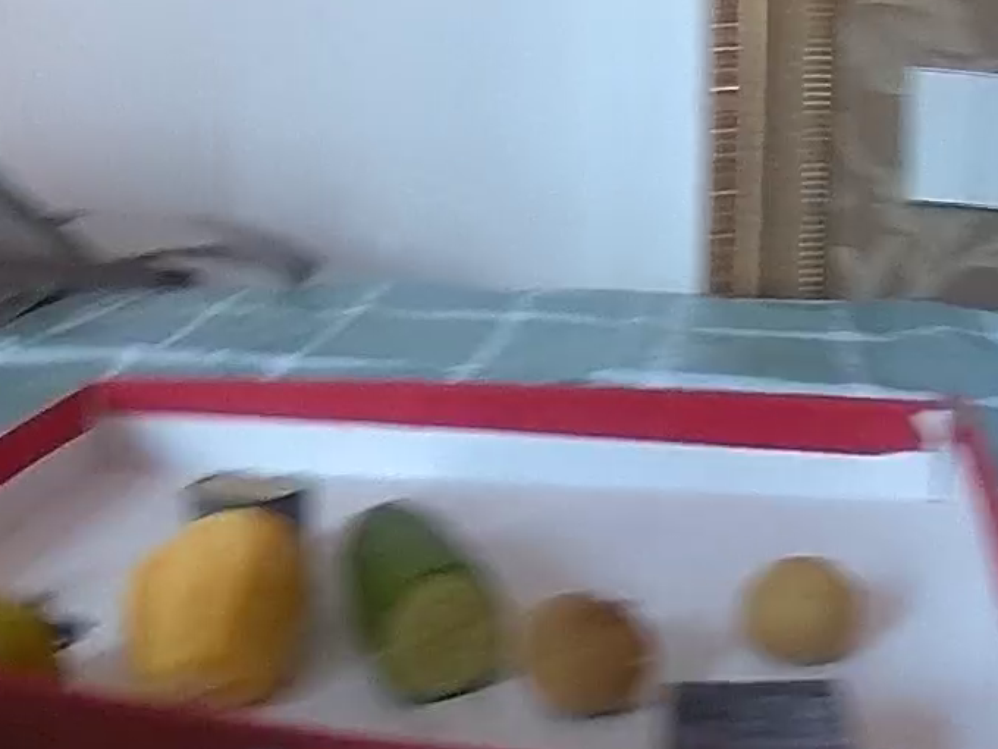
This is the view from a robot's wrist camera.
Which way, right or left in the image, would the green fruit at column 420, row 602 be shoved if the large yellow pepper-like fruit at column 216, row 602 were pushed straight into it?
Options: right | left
right
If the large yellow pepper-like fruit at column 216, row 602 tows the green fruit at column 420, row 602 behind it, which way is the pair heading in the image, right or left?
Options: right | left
left
